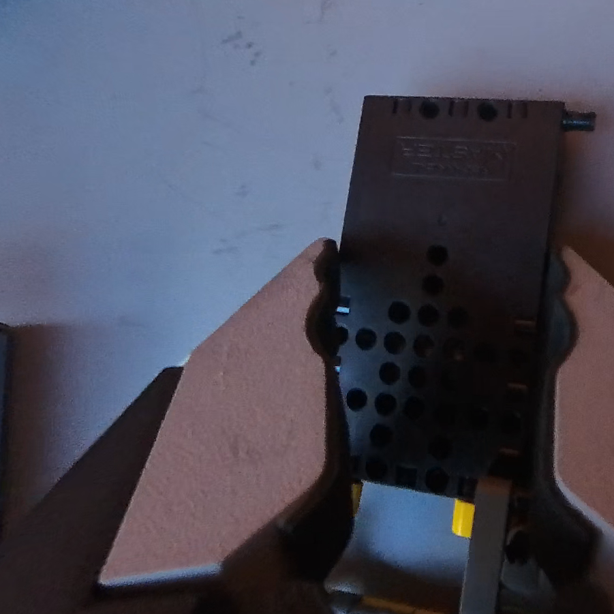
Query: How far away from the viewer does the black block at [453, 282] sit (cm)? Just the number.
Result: 13.7
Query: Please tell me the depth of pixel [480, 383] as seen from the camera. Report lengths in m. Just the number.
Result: 0.132
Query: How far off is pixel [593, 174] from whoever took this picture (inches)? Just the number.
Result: 5.8
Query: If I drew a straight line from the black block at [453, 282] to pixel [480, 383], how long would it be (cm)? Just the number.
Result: 2.7
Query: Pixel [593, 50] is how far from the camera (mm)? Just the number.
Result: 151
